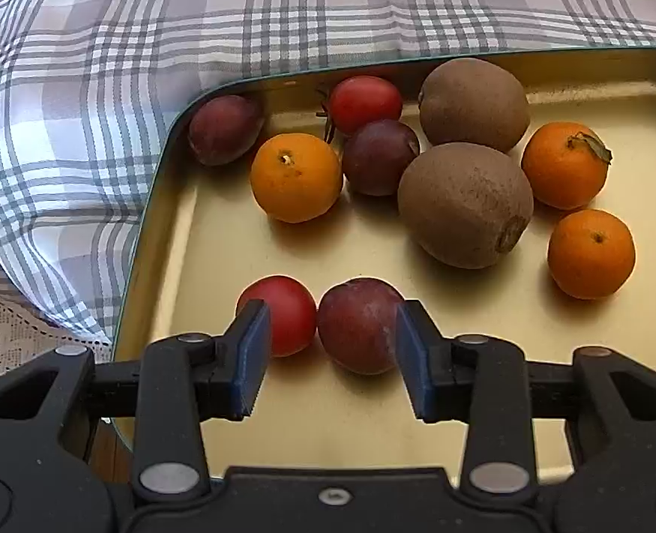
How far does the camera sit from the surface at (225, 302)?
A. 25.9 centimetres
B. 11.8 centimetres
A. 25.9 centimetres
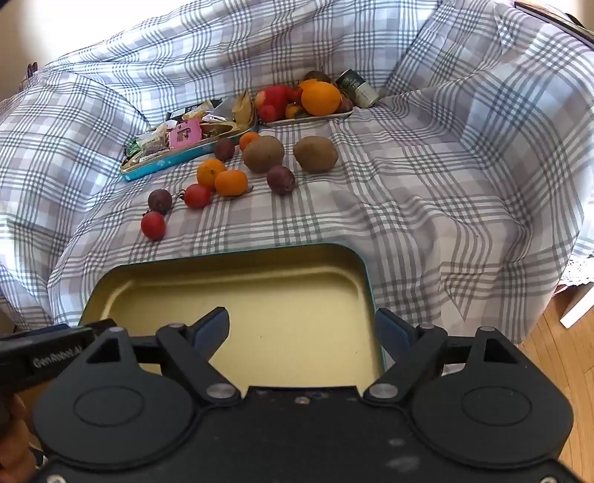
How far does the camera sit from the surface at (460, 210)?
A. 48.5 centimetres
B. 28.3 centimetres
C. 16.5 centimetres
B. 28.3 centimetres
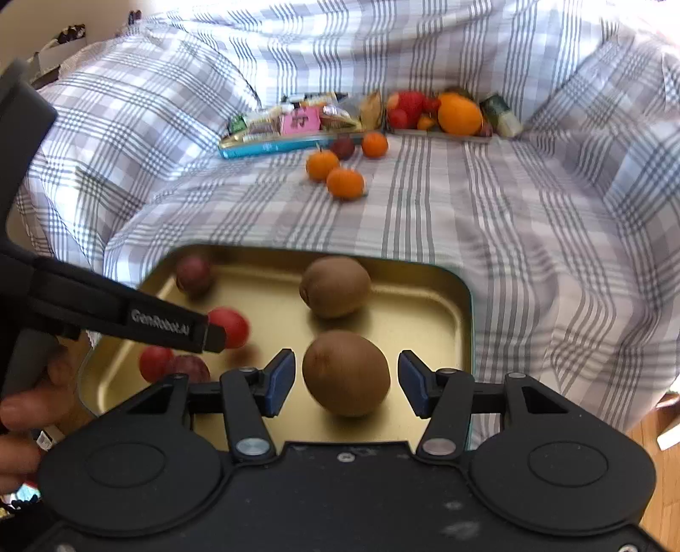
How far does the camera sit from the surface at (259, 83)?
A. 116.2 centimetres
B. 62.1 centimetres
B. 62.1 centimetres
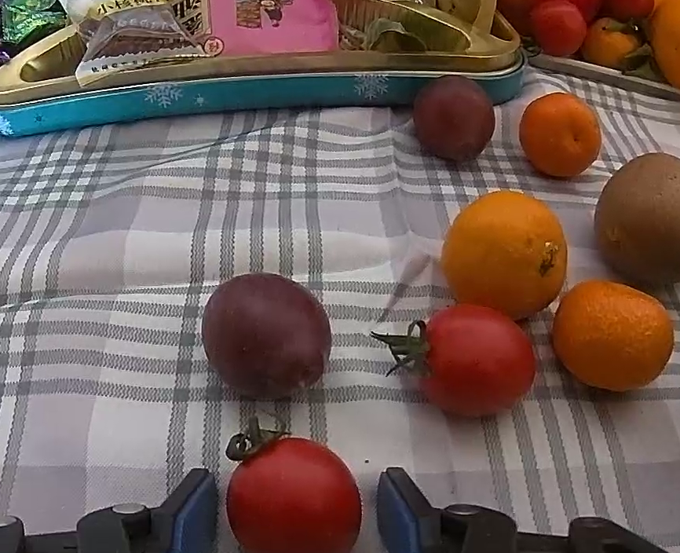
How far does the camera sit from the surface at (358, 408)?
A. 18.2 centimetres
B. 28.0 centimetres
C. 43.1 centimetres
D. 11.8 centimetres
A. 18.2 centimetres
